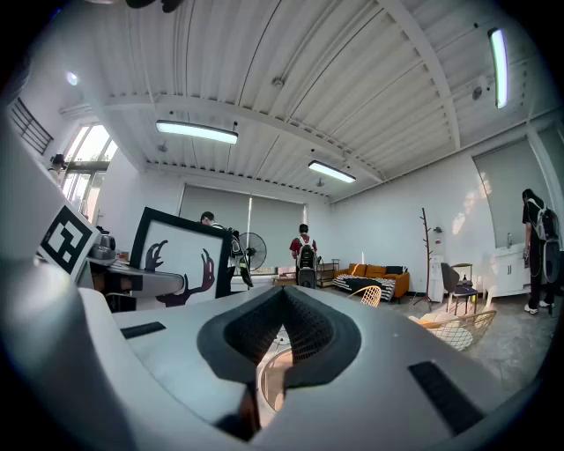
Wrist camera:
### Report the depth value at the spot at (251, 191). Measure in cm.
336.5 centimetres

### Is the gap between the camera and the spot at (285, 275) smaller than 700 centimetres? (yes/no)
Yes

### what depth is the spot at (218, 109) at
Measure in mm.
1256 millimetres

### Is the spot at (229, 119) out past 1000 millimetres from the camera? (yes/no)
Yes

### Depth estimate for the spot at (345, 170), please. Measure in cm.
278.7 centimetres

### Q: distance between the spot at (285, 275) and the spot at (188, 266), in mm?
3078 millimetres

